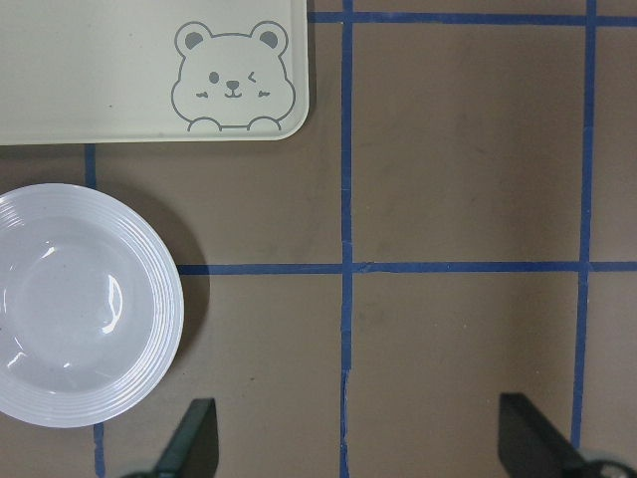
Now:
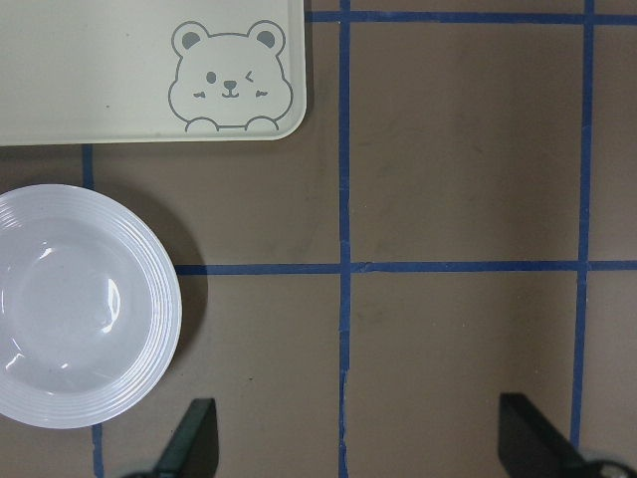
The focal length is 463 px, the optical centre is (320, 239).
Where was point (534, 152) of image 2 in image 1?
[536, 153]
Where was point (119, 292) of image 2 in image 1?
[122, 291]
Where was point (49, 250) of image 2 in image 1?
[51, 249]
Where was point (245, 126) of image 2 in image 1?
[247, 127]
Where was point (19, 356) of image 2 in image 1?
[21, 354]
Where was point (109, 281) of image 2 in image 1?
[111, 280]
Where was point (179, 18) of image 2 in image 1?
[182, 18]
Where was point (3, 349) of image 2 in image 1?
[5, 348]
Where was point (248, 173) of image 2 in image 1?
[250, 173]
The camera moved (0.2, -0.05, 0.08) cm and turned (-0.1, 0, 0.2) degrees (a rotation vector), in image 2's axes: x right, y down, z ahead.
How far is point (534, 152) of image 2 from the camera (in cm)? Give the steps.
Same point in image 1: (536, 153)
Lens distortion: small
With the camera's turn undone = (536, 153) rotated by (0.1, 0, -0.2) degrees = (536, 151)
Disparity in x = 536 - 534 = 2 px, too small to triangulate
Estimated depth ~ 45.6 cm
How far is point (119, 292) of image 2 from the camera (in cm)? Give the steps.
Same point in image 1: (122, 291)
Lens distortion: small
With the camera's turn undone = (122, 291) rotated by (0.1, 0, -0.2) degrees = (122, 291)
Disparity in x = 122 - 119 = 3 px, too small to triangulate
Estimated depth ~ 44.8 cm
